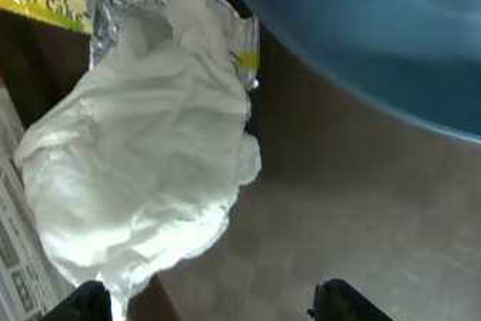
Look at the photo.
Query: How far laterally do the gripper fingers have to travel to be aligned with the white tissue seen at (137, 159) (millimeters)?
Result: left: 22
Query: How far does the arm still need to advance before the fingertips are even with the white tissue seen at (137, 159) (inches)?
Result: 2.4
